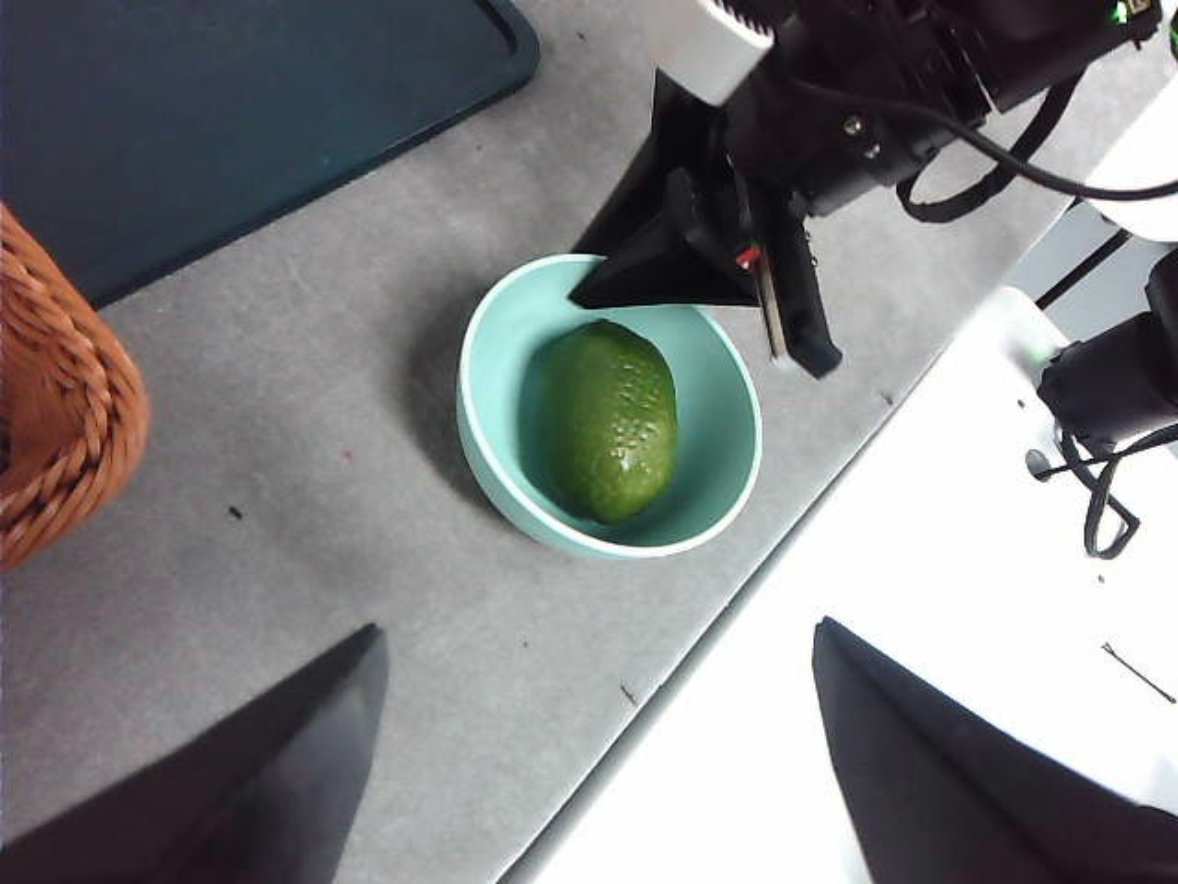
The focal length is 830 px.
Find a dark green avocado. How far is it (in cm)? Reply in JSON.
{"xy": [608, 420], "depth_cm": 31.2}
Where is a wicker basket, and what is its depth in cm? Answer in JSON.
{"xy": [56, 407], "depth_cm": 23.4}
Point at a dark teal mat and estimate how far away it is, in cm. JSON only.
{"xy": [242, 94], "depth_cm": 34.2}
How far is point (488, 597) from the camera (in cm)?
31.7
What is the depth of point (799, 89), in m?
0.26
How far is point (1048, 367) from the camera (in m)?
0.51
